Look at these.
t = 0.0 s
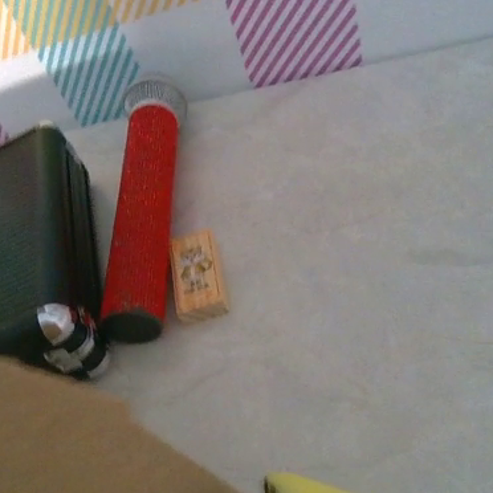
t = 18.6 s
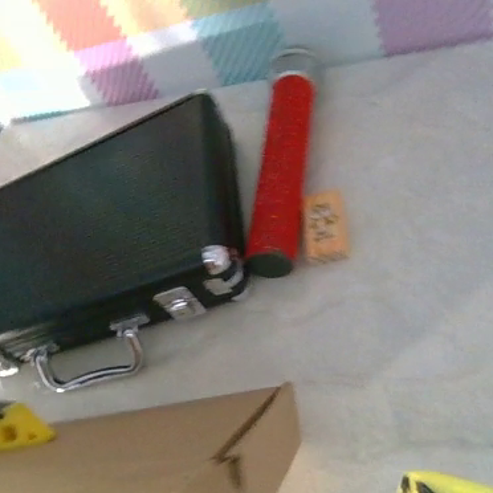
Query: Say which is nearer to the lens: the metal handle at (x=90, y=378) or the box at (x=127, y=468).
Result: box
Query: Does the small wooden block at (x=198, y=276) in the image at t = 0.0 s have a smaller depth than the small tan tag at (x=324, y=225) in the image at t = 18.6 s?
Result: Yes.
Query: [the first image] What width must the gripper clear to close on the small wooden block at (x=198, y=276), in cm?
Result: 3.1
